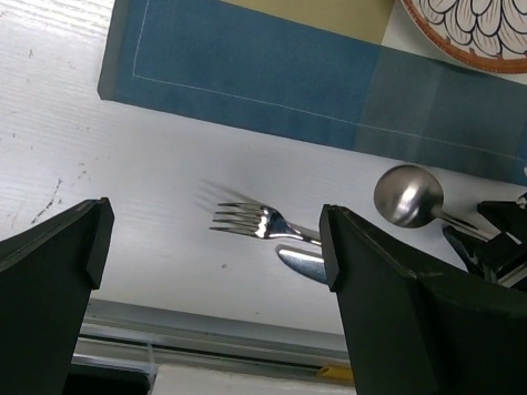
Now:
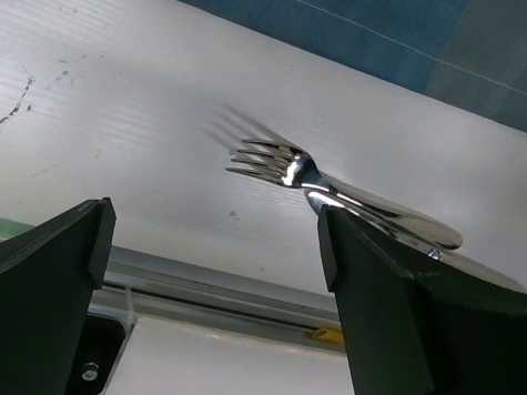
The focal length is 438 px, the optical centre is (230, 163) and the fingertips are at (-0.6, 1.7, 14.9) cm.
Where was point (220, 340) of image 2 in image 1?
[233, 381]
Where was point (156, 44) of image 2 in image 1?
[147, 143]
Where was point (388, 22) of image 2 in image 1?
[314, 103]
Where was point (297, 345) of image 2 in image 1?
[303, 382]
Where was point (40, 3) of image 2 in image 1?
[63, 127]
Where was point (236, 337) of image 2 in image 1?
[247, 378]
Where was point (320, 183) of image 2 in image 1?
[288, 231]
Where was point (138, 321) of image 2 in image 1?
[159, 370]
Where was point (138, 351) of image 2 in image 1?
out of view
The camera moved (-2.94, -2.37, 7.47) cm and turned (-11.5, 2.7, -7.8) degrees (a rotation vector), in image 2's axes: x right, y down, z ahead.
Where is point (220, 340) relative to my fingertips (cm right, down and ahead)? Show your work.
Same point in image 1: (233, 381)
Lens distortion: small
Without the rotation = (233, 381) rotated by (11.5, -2.7, 7.8) degrees = (191, 278)
Parallax in y = 278 - 340 = -62 px
Pixels from centre = 278 - 163 = 115 px
Depth = (focal length * move down - pixels from centre * move ahead) / parallax = (438 * (-2.37) - 115 * 7.47) / (-62) = (-1038.06 - 859.05) / (-62) = -1897.11 / (-62) = 30.6 cm
Right of the camera = (x - centre x) * depth / focal length = (220 - 230) * 30.6 / 438 = -0.7 cm
Down from the camera = (y - centre y) * depth / focal length = (340 - 163) * 30.6 / 438 = 12.4 cm
From the fingertips = (right, down, depth) - fingertips = (-0.7, 12.4, 30.6) - (-0.6, 1.7, 14.9) = (-0.1, 10.7, 15.7) cm
Between the fingers? no
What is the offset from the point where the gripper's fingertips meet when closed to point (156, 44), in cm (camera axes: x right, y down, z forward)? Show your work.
Same point in image 1: (147, 143)
Lens distortion: small
Without the rotation = (147, 143) rotated by (11.5, -2.7, 7.8) degrees = (132, 39)
Parallax in x = 132 - 156 = -24 px
Pixels from centre = 132 - 230 = -98 px
Depth = (focal length * move right - pixels from centre * move ahead) / parallax = (438 * (-2.94) - (-98) * 7.47) / (-24) = (-1287.72 - (-732.06)) / (-24) = -555.66 / (-24) = 23.2 cm
Right of the camera = (x - centre x) * depth / focal length = (156 - 230) * 23.2 / 438 = -3.9 cm
Down from the camera = (y - centre y) * depth / focal length = (44 - 163) * 23.2 / 438 = -6.3 cm
From the fingertips = (right, down, depth) - fingertips = (-3.9, -6.3, 23.2) - (-0.6, 1.7, 14.9) = (-3.3, -8.0, 8.3) cm
Between the fingers? no
